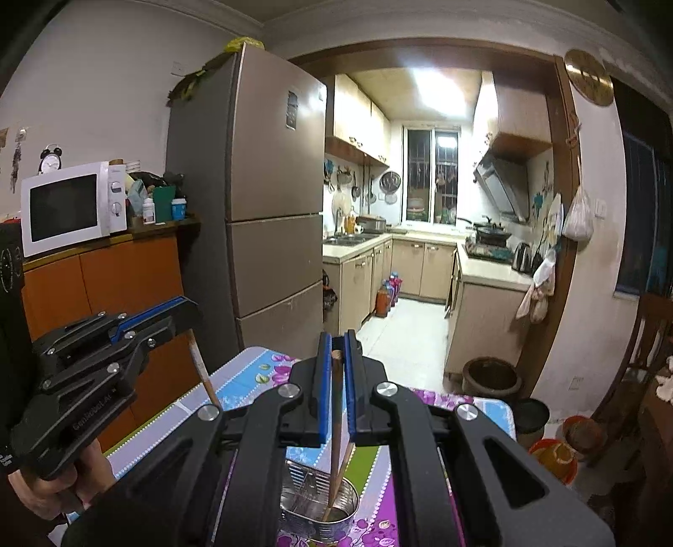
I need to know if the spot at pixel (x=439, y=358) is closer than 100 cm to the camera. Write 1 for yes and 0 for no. 0
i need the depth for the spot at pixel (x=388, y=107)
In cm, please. 248.6
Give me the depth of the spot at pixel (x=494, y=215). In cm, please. 265.3
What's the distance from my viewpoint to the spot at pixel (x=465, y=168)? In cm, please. 282.5
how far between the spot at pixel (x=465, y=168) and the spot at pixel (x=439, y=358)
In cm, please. 239.8
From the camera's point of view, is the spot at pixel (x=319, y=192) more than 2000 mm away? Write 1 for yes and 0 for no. 0
